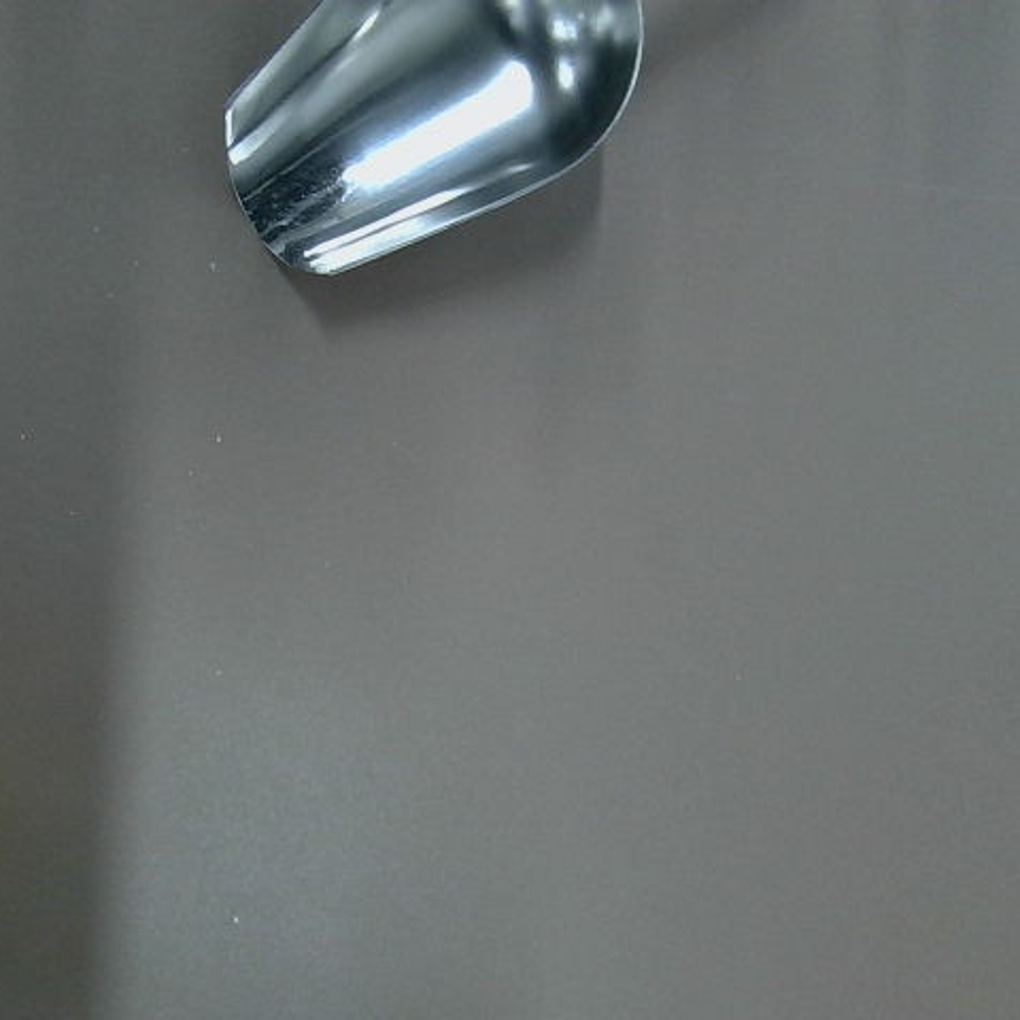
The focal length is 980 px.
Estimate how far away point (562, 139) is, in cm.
33.5
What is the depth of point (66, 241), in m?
0.357
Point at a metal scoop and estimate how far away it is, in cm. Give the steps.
Pixel: (428, 132)
Edges: (226, 138), (604, 138)
Span in pixels = 604 - 226 = 378 px
Real span ~ 13.0 cm
Depth = focal length * real span / span in pixels = 980 * 13.0 / 378 = 33.7 cm
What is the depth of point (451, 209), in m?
0.341
